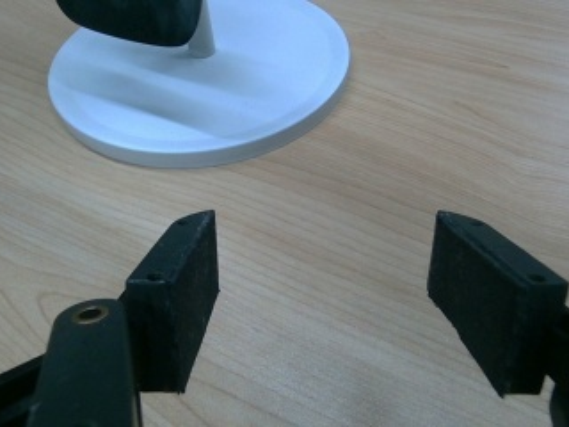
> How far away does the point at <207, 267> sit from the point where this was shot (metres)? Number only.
0.095
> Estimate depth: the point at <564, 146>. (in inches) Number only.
8.8
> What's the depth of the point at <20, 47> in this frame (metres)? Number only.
0.305
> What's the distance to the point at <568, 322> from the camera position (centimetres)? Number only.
6.8
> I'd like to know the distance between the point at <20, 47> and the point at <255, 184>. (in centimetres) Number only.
24.2
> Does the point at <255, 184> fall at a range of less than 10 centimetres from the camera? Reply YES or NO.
NO
